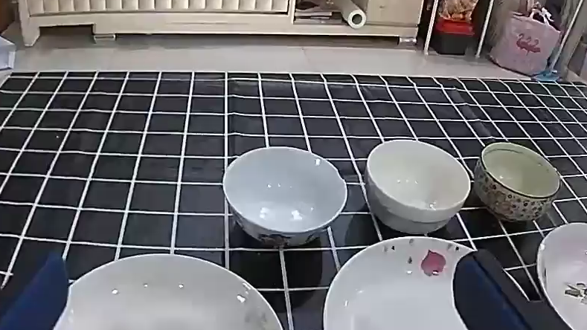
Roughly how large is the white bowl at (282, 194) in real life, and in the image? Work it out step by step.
Real size ≈ 9.8 cm
Opposite edges: (250, 151), (318, 232)
Size in pixels = √((318 - 250)² + (232 - 151)²) = 106 px
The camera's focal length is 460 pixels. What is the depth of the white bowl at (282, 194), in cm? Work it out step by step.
Depth = focal length · real size / size in pixels = 460 · 9.8 / 106 = 42.5 cm
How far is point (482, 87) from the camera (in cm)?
69.8
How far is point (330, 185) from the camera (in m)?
0.410
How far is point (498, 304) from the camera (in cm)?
8.3
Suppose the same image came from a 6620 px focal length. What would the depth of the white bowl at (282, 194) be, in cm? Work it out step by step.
Depth = focal length · real size / size in pixels = 6620 · 9.8 / 106 = 612.0 cm
